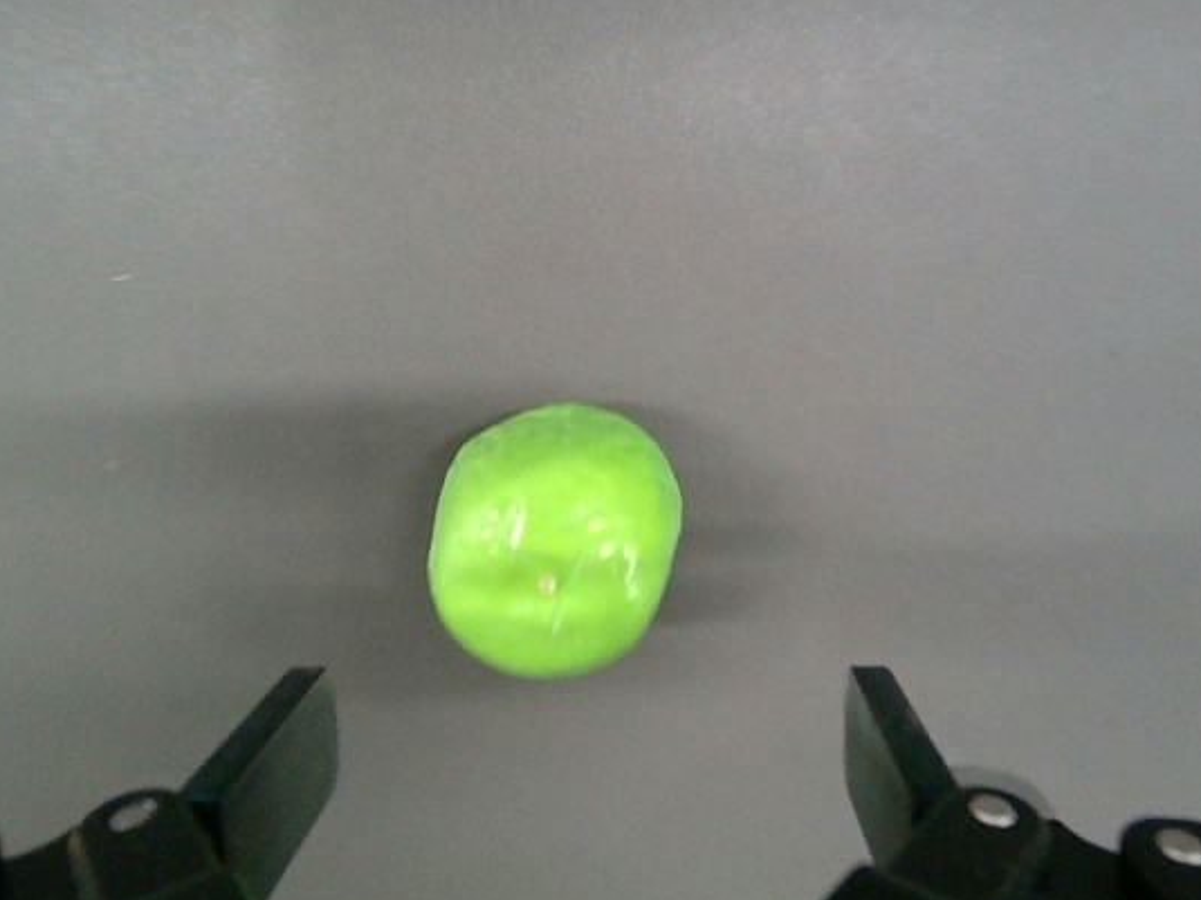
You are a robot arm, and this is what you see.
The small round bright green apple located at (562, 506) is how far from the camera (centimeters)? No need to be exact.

22 cm

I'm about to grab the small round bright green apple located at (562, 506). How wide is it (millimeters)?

63 mm

